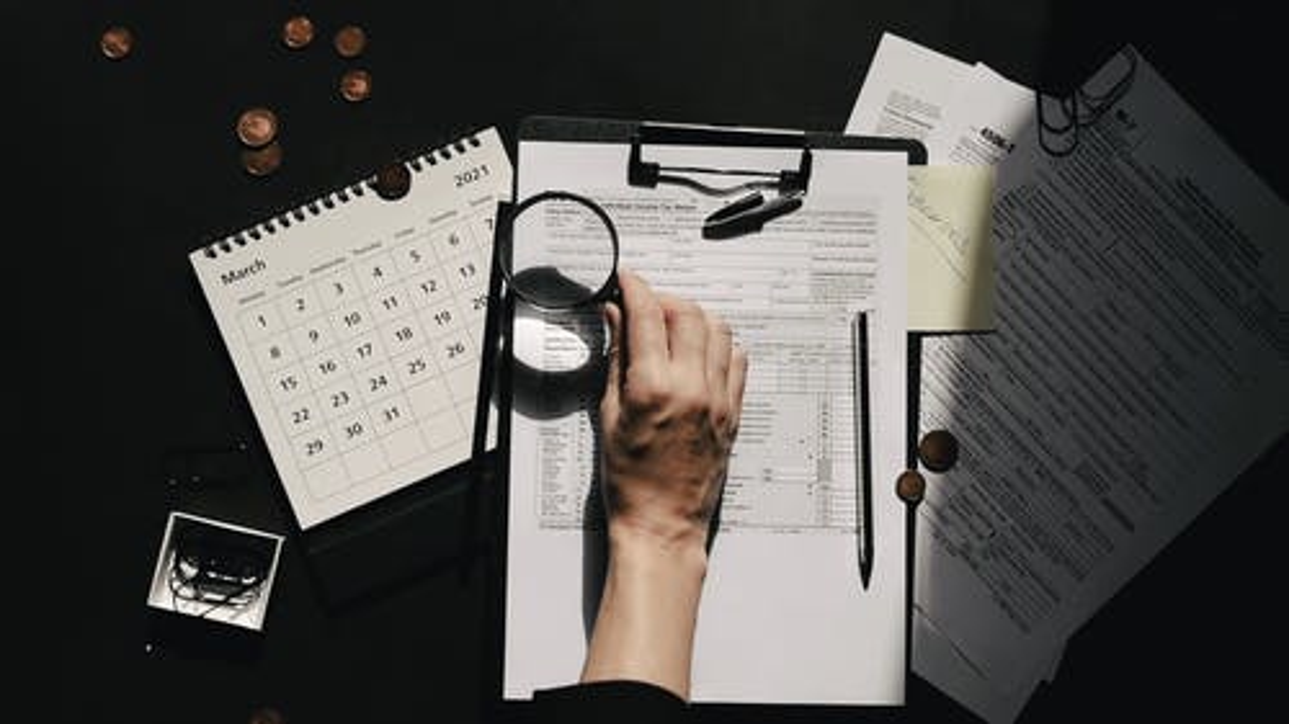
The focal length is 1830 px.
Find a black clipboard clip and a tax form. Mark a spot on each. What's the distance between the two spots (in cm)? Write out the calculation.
Black clipboard clip: pixel (754, 179), depth ~ 95.4 cm
Tax form: pixel (777, 452), depth ~ 94.4 cm
Difference across the image ~ 14.3 cm
Depth difference = 95.4 - 94.4 = 1.0 cm
Distance = sqrt(difference across the image**2 + depth difference**2) = sqrt(14.3**2 + 1.0**2) = 14.3 cm
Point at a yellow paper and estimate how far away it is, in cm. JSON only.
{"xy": [949, 248], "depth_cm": 96.8}
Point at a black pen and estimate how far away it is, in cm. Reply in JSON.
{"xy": [864, 449], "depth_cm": 94.0}
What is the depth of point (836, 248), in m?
0.952
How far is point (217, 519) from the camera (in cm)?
94.6
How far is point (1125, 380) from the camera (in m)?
0.969
